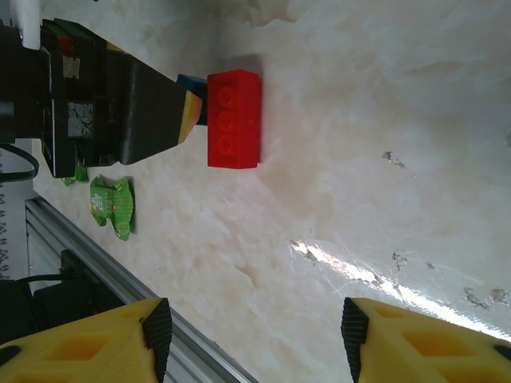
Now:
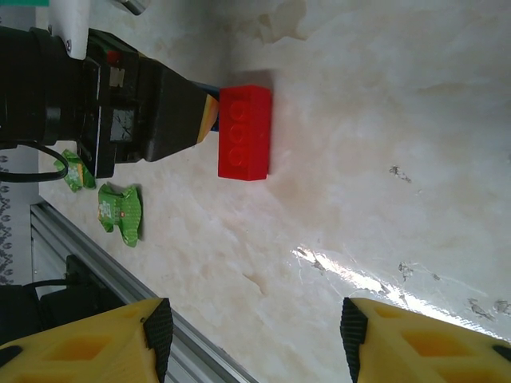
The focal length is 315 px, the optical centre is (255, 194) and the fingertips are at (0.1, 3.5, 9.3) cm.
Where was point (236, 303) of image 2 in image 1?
[229, 296]
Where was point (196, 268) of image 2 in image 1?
[188, 261]
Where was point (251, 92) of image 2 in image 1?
[238, 77]
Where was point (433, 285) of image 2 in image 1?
[428, 274]
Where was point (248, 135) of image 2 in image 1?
[237, 122]
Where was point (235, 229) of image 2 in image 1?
[226, 220]
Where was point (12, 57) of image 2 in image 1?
out of view
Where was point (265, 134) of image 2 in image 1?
[254, 121]
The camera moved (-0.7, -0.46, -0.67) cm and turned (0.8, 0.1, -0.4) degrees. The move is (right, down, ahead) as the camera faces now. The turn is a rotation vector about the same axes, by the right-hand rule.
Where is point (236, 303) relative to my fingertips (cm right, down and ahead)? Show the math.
In image 1: (229, 296)
Lens distortion: small
With the camera's turn undone = (229, 296) rotated by (-0.8, -0.1, 0.4) degrees = (228, 301)
Shift in x = 228 - 236 = -8 px, too small to triangulate
Estimated depth ≈ 27.0 cm
Right of the camera = (x - centre x) * depth / focal length = (236 - 255) * 27.0 / 315 = -1.6 cm
Down from the camera = (y - centre y) * depth / focal length = (303 - 194) * 27.0 / 315 = 9.3 cm
Offset = (right, down, depth) - fingertips = (-1.6, 9.3, 27.0) - (0.1, 3.5, 9.3) = (-1.7, 5.8, 17.7) cm
If I closed now, would that point be between the fingertips? no
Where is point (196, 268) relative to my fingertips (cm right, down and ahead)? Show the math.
In image 1: (188, 261)
Lens distortion: small
With the camera's turn undone = (188, 261) rotated by (-0.8, -0.1, 0.4) degrees = (187, 265)
Shift in x = 187 - 196 = -9 px, too small to triangulate
Estimated depth ≈ 30.1 cm
Right of the camera = (x - centre x) * depth / focal length = (196 - 255) * 30.1 / 315 = -5.6 cm
Down from the camera = (y - centre y) * depth / focal length = (268 - 194) * 30.1 / 315 = 7.1 cm
Offset = (right, down, depth) - fingertips = (-5.6, 7.1, 30.1) - (0.1, 3.5, 9.3) = (-5.7, 3.6, 20.8) cm
If I closed now, would that point be between the fingertips? no
